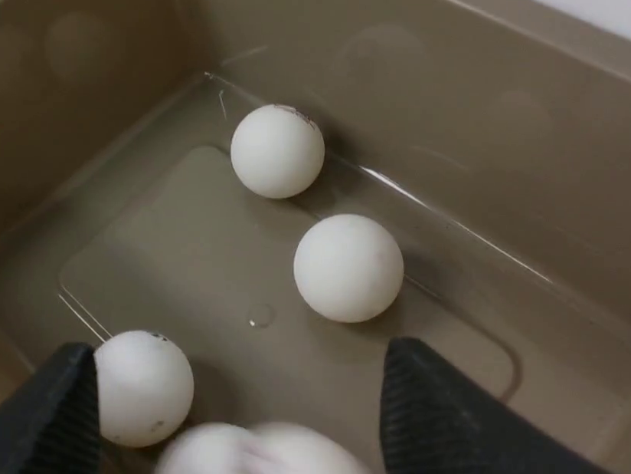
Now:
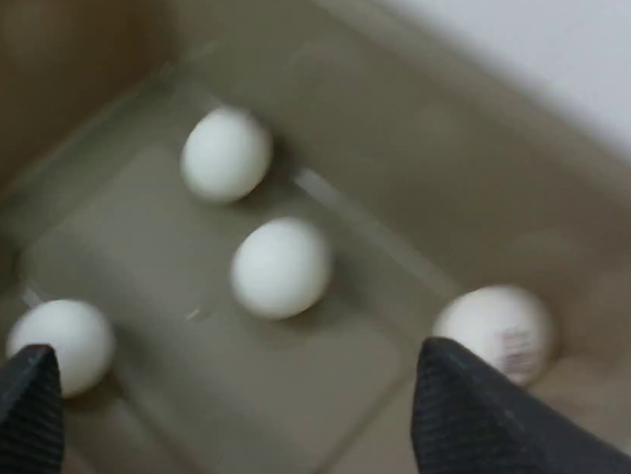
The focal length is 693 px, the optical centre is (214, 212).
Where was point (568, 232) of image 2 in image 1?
out of view
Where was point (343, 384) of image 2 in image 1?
hidden
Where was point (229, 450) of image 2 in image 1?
out of view
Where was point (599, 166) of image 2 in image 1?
out of view
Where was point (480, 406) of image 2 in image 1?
on the gripper
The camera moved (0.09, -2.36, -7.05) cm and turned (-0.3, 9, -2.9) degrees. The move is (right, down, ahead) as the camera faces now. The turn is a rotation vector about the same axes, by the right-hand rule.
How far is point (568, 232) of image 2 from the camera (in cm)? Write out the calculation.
Same point in image 1: out of view, so can't triangulate
Estimated depth ≈ 26.0 cm
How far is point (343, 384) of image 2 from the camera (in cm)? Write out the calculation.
Same point in image 1: hidden, so can't triangulate
Estimated depth ≈ 32.2 cm
